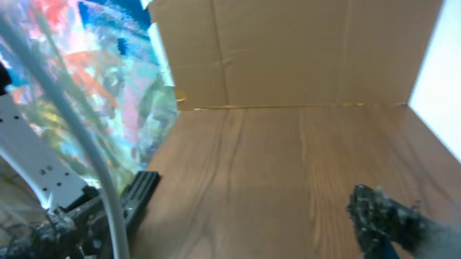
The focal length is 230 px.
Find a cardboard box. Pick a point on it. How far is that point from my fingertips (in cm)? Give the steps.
Where the fingertips would meet: at (227, 214), depth ≈ 9.5 cm
Cardboard box: at (261, 52), depth ≈ 76.3 cm
Ahead = object depth - fingertip depth = 76.3 - 9.5 = 66.8 cm
Right of the fingertips ≈ 11.0 cm
Down from the fingertips ≈ -28.2 cm
Distance = √(ahead² + right² + down²) = √(66.8² + 11.0² + (-28.2)²) = 73.3 cm
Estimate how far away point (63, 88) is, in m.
1.019
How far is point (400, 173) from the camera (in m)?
0.543
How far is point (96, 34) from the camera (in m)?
0.847
